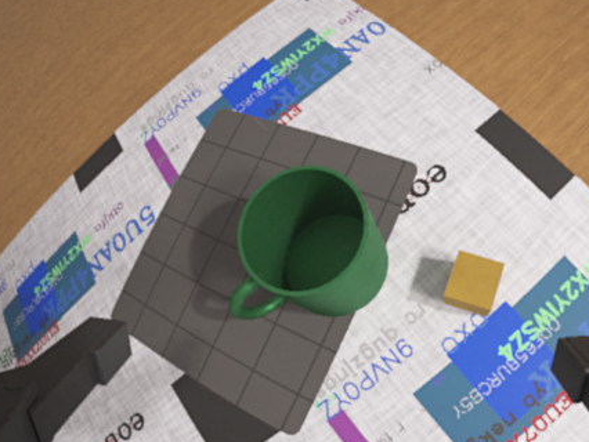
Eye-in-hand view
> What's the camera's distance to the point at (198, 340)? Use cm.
That's 39.2 centimetres.
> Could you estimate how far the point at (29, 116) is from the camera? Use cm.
It's roughly 196.8 centimetres from the lens.
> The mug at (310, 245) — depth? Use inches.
Maybe 15.1 inches.
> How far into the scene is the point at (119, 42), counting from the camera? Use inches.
About 74.8 inches from the camera.
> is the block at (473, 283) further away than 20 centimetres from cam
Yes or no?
yes
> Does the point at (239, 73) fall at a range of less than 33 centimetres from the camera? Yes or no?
no
